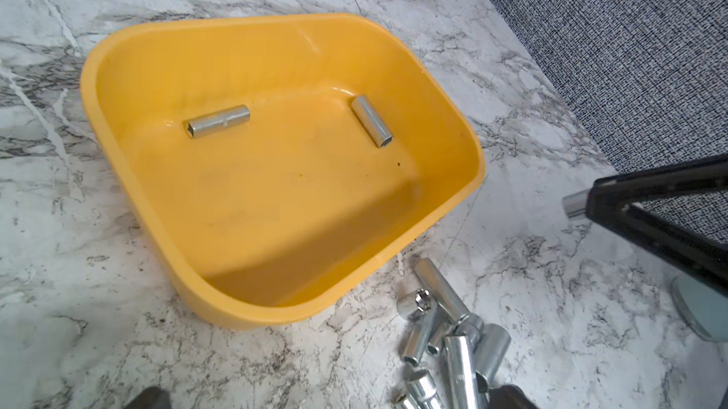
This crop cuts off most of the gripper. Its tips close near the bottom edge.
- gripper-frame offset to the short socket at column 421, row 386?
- 2.3 in to the right, 3.7 in down, 3.0 in forward
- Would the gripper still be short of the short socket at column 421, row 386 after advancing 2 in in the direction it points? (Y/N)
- Y
